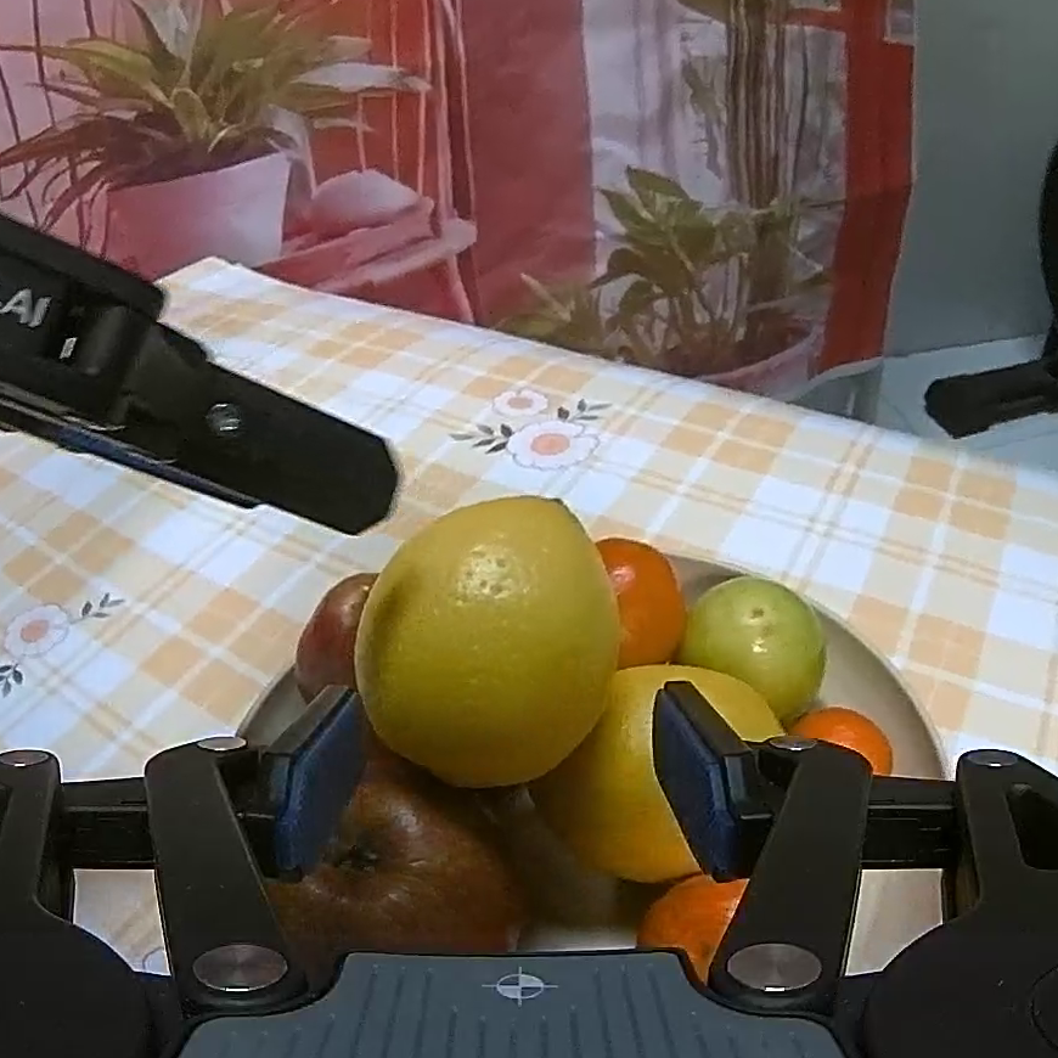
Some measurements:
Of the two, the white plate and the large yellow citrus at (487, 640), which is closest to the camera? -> large yellow citrus
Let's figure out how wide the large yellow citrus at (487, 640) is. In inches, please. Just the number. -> 2.1
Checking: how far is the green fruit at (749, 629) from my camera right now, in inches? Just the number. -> 9.2
